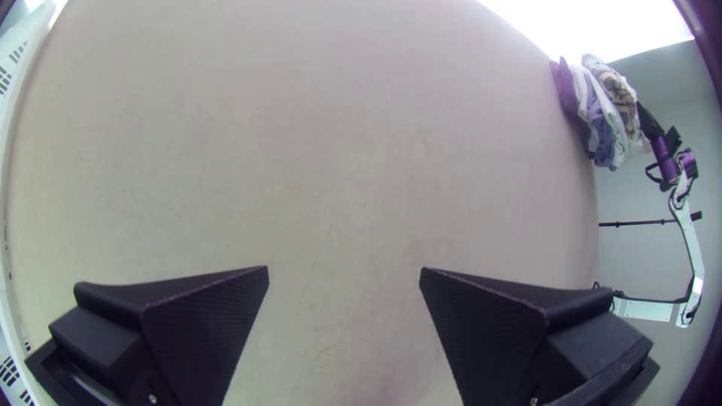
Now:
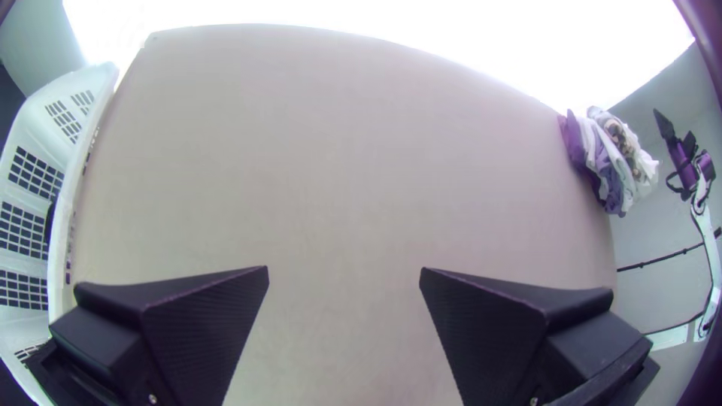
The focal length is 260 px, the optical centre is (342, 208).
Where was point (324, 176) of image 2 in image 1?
[302, 89]
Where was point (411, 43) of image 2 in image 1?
out of view
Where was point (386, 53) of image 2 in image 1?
out of view
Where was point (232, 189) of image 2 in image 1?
[178, 114]
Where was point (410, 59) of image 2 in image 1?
out of view
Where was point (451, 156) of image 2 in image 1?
[452, 78]
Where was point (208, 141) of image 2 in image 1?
[149, 59]
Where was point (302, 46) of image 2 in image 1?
out of view
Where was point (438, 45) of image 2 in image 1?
out of view
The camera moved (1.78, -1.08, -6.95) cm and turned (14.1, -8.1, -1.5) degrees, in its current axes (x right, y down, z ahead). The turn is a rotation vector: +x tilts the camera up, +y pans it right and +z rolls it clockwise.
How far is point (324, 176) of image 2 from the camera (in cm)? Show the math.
Match in image 1: (302, 89)
Lens distortion: too large to triangulate
Depth by eye ≈ 28.0 cm
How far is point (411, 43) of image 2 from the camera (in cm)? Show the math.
Match in image 1: out of view, so can't triangulate
Depth by eye ≈ 41.5 cm
